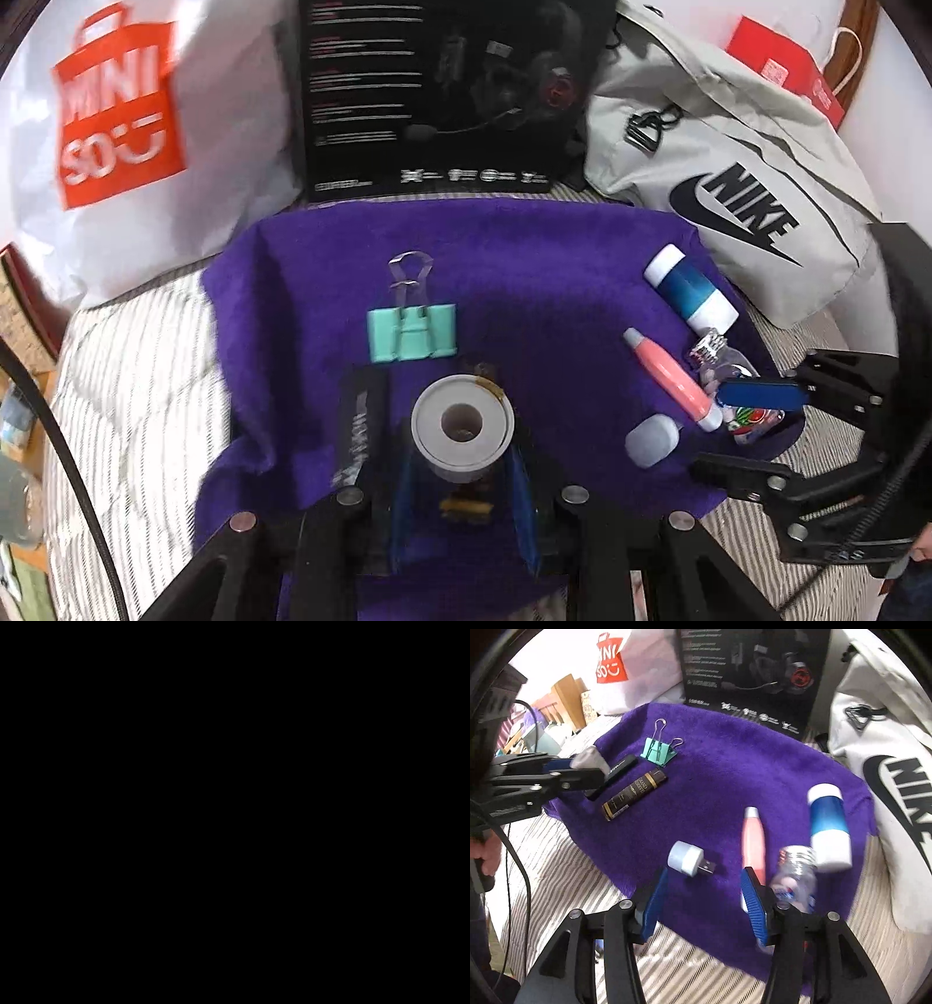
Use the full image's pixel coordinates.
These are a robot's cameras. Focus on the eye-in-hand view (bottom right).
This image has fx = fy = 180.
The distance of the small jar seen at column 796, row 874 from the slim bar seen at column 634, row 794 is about 16.2 cm.
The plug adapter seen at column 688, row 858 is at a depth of 12.6 cm.
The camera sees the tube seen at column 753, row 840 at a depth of 13.7 cm.
